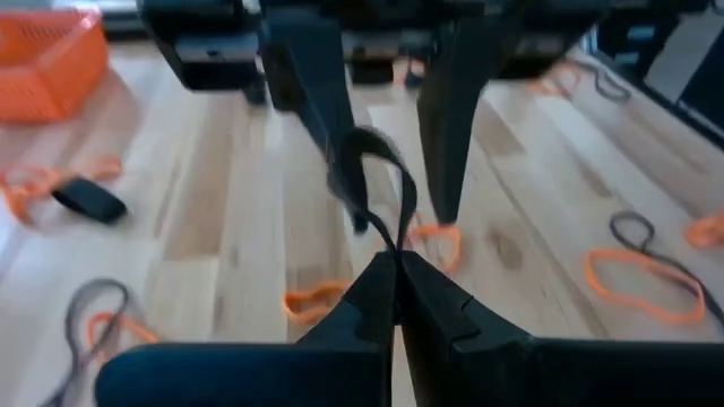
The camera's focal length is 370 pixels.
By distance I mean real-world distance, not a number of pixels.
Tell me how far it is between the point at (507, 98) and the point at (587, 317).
25.9 cm
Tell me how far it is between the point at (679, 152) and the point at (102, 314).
47.9 cm
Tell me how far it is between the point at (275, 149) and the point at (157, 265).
13.9 cm
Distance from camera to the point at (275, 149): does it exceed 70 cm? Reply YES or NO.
NO
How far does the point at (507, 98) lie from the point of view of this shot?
40.1 cm
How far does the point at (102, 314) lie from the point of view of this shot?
21.6 cm
